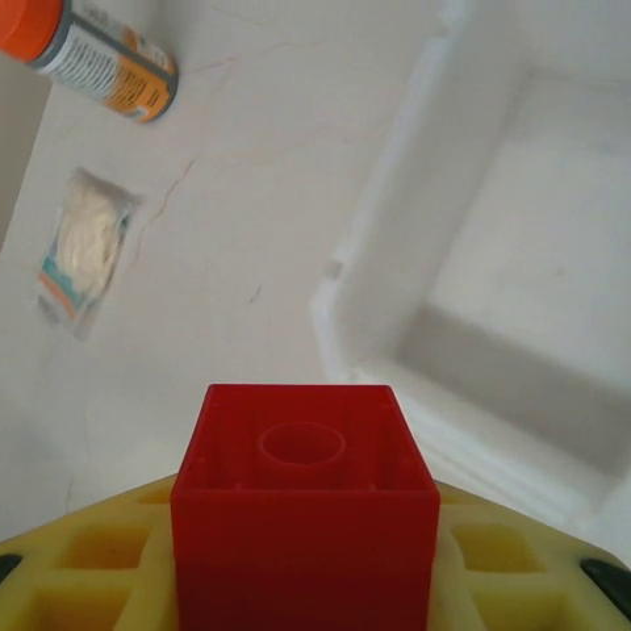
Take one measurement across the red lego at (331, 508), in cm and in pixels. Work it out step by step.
Physical span ≈ 2.8 cm
Opposite edges: (171, 508), (438, 508)
Span in pixels = 438 - 171 = 267 px
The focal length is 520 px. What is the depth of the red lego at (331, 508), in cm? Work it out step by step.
Distance = focal length · physical span / span in pixels = 520 · 2.8 / 267 = 5.5 cm
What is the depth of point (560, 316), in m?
0.214
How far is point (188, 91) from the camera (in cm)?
35.5
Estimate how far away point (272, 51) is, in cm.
31.5
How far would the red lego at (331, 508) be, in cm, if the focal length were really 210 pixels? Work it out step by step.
Distance = focal length · physical span / span in pixels = 210 · 2.8 / 267 = 2.2 cm
